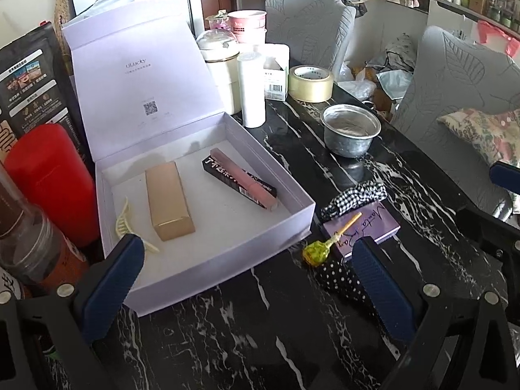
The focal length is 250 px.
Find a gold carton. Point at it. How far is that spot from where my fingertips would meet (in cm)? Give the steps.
Where the fingertips would meet: pixel (244, 229), depth ≈ 13.1 cm
Gold carton: pixel (168, 201), depth ≈ 29.0 cm
Forward = object depth - fingertip depth = 29.0 - 13.1 = 15.9 cm
Right of the fingertips ≈ -9.1 cm
Down from the fingertips ≈ 1.1 cm
Distance = √(forward² + right² + down²) = √(15.9² + (-9.1)² + 1.1²) = 18.4 cm
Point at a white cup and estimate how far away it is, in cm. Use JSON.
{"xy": [253, 89], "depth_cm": 41.4}
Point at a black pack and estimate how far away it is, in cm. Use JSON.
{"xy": [219, 174], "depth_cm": 35.0}
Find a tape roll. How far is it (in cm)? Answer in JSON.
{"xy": [309, 84], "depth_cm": 49.4}
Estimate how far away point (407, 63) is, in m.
1.557
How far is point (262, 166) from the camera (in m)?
0.340
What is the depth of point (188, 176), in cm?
37.2
